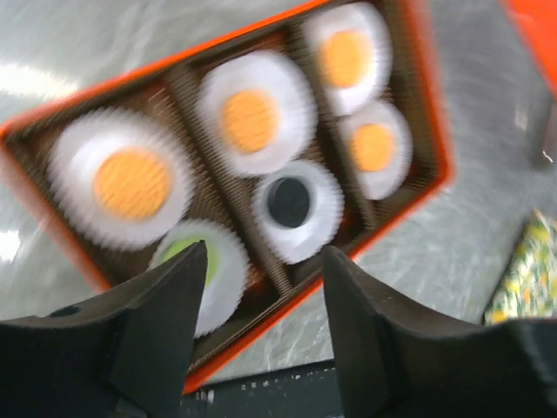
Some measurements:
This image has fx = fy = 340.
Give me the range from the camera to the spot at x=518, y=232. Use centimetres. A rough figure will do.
55
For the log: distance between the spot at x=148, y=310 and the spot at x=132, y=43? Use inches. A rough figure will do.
9
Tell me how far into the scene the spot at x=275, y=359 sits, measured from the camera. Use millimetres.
344
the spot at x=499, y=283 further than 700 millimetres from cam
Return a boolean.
false
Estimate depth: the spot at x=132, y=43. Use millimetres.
237
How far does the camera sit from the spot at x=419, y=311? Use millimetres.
77
